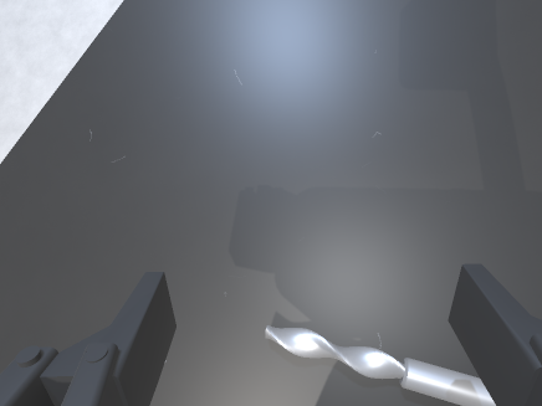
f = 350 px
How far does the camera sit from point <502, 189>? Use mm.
167 millimetres
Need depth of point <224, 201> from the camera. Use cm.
19.2 centimetres
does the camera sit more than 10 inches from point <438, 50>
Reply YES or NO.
NO
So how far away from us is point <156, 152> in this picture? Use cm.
20.6 centimetres
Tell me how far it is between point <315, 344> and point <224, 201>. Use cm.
8.5 centimetres
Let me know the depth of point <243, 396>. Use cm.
17.2 centimetres
